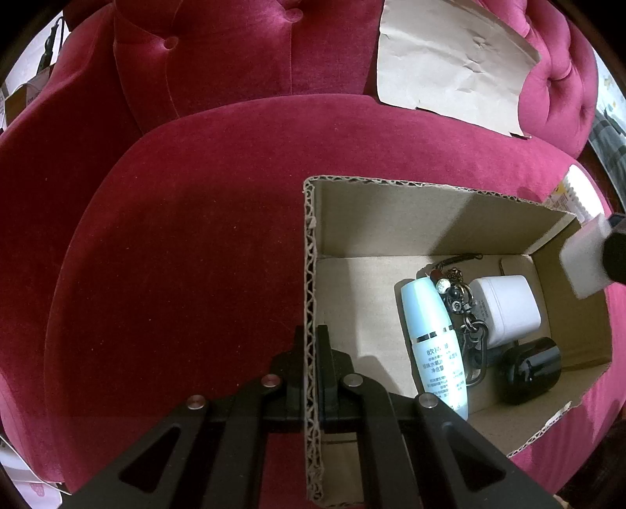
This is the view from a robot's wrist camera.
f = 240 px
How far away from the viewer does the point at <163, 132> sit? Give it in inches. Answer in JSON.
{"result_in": 10.0}
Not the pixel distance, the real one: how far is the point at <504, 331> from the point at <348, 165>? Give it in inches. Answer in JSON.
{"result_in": 6.9}
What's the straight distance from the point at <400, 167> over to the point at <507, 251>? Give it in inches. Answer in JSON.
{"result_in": 4.7}
